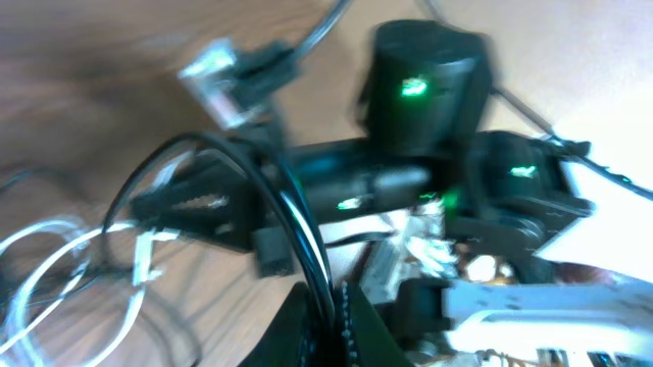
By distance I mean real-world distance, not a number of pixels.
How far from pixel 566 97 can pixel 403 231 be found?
1.571 feet

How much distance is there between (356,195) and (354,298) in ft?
0.417

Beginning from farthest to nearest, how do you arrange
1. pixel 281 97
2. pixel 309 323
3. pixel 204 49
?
pixel 281 97
pixel 204 49
pixel 309 323

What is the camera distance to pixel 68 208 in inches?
11.13

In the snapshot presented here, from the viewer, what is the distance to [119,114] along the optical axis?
0.344 metres

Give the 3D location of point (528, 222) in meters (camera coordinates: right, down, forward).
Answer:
(0.117, 0.023, 0.193)

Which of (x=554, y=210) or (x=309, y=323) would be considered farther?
(x=554, y=210)

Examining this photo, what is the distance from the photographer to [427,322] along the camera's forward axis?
0.355 metres

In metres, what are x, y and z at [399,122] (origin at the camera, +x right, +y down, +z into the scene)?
(0.037, -0.032, 0.174)

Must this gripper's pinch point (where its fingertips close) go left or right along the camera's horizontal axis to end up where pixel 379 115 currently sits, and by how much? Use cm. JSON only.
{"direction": "right", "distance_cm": 2.8}

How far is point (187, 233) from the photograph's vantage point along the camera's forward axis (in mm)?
212

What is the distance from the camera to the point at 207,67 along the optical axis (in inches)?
6.21

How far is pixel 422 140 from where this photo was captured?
0.590 feet

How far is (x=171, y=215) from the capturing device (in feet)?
0.683

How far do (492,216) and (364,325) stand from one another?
15.2 cm

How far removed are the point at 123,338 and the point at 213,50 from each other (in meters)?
0.261

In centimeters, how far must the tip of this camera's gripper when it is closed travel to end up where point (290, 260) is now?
9.7

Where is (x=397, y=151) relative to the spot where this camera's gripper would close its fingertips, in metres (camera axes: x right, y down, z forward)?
(0.040, -0.052, 0.093)

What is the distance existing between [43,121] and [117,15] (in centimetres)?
16.9

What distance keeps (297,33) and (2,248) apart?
1.956 ft

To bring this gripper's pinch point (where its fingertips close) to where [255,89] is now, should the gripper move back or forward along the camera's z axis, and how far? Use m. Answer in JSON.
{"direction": "forward", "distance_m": 0.070}

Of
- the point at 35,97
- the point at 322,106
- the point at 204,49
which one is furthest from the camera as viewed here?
the point at 322,106

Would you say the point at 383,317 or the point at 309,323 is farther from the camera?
the point at 383,317

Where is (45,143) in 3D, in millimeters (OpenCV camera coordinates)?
(-248, -36, 286)

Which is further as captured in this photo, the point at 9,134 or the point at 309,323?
the point at 9,134

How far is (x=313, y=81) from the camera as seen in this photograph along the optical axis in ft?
2.187

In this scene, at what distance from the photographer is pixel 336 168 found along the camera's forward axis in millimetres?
204
